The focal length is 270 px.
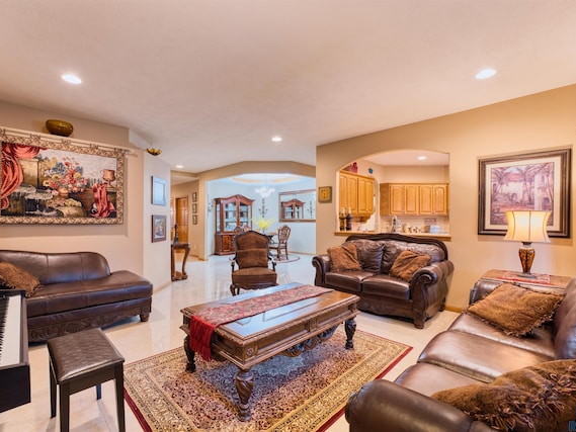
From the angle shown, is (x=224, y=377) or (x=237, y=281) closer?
(x=224, y=377)

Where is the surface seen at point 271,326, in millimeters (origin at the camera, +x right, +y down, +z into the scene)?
(-120, 785, 1923)

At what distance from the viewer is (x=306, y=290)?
2.84 metres

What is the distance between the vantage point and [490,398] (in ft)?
2.91

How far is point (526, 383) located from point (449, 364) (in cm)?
82

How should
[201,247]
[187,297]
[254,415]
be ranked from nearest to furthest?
[254,415] → [187,297] → [201,247]

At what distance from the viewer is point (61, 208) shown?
345cm

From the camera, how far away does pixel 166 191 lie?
16.9 ft

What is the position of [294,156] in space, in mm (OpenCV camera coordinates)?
(124, -1379, 6264)

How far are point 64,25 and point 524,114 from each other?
183 inches

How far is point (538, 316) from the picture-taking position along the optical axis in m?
1.97

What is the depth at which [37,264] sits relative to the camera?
3.04m

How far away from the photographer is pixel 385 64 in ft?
8.33

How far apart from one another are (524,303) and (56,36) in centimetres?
409

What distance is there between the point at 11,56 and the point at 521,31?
4.19 meters

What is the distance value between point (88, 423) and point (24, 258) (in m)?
2.39

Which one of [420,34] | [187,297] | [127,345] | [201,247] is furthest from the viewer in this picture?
[201,247]

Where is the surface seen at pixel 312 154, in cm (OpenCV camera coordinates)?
(52, -135, 597)

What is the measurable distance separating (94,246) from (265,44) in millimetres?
3535

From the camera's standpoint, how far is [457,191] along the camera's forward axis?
3845 mm

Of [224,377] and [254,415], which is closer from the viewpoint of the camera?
[254,415]

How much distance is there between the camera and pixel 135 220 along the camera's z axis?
4.17 metres

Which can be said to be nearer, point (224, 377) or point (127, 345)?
point (224, 377)
